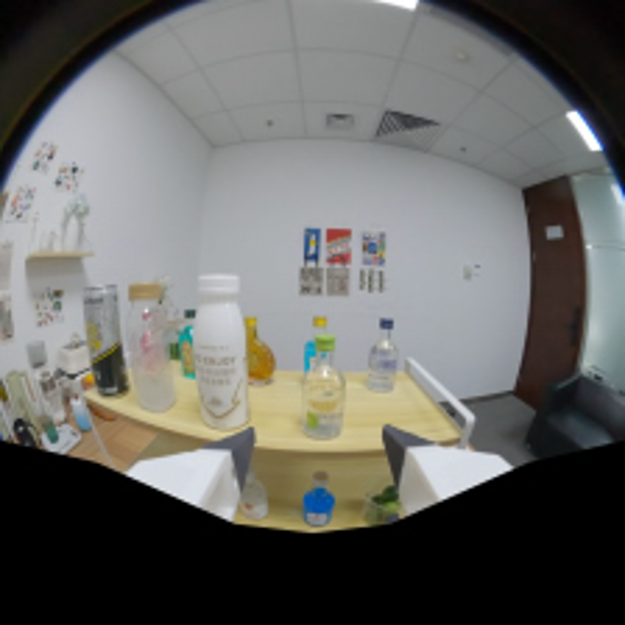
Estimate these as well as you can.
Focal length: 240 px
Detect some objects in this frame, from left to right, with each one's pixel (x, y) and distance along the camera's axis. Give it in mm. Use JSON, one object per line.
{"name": "glass bottle with wooden lid", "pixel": [154, 389], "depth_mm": 216}
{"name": "teal bottle", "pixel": [185, 341], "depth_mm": 316}
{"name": "white bottle", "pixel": [219, 336], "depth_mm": 198}
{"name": "white bottle", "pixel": [252, 498], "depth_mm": 230}
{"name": "amber glass bottle", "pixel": [260, 358], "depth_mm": 318}
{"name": "blue bottle", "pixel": [319, 503], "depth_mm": 229}
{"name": "blue bottle", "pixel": [319, 327], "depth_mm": 310}
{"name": "clear bottle with green cap", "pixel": [325, 389], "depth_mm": 203}
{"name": "clear bottle with blue cap", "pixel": [383, 358], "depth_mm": 301}
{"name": "green plant", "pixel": [383, 503], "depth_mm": 238}

